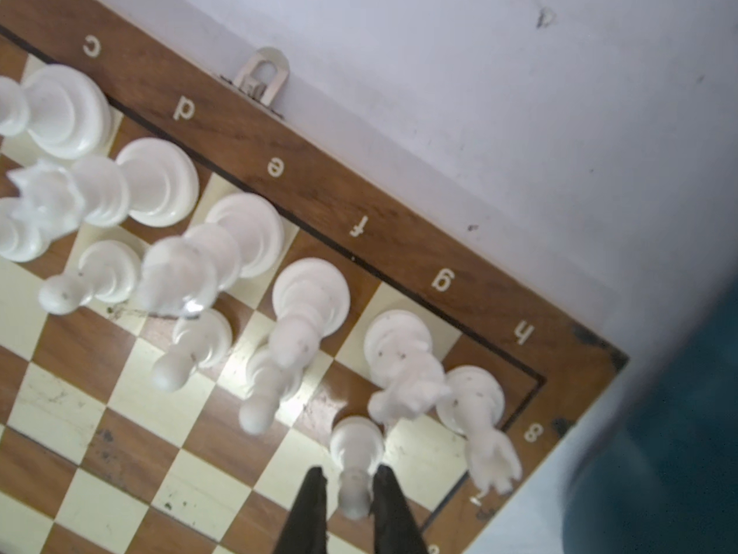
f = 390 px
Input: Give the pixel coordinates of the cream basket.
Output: I'd need a view that shows the cream basket, and this one doesn't.
Input: Hey, which is nearer the camera, the spot at [192, 147] or the spot at [500, 234]?
Output: Pretty sure it's the spot at [192, 147].
Input: Where in the image can you see the white corner rook?
Output: [473, 398]
